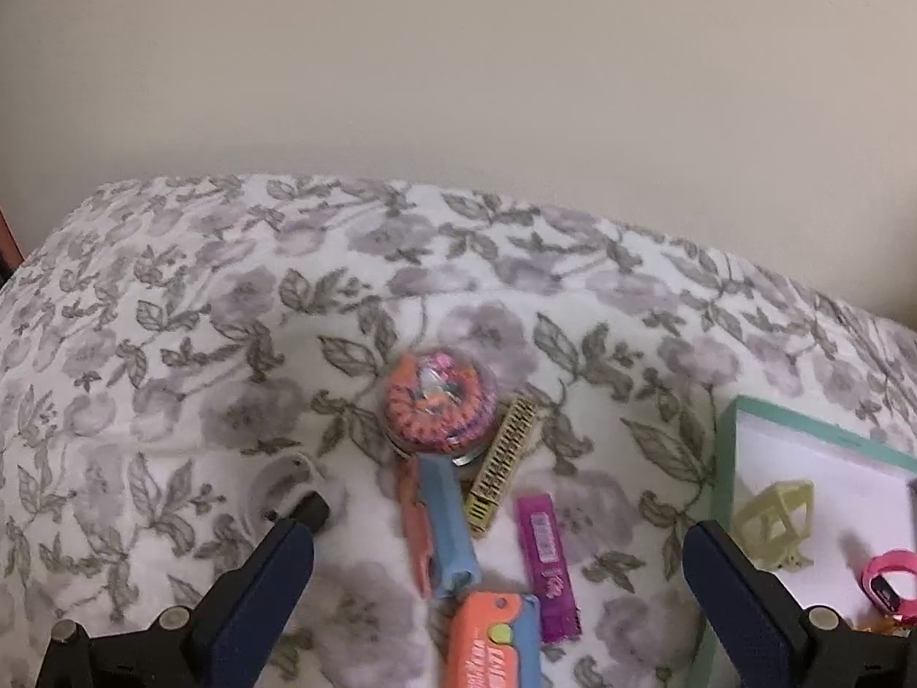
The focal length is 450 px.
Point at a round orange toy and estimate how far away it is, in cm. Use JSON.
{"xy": [439, 406], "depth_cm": 25.1}
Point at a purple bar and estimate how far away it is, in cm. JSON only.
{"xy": [549, 567], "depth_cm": 21.7}
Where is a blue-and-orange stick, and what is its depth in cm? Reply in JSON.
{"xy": [443, 531], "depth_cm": 19.6}
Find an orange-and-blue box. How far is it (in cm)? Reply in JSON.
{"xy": [494, 662], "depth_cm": 17.9}
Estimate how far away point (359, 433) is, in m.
0.262
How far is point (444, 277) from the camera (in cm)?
34.3
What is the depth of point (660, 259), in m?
0.374
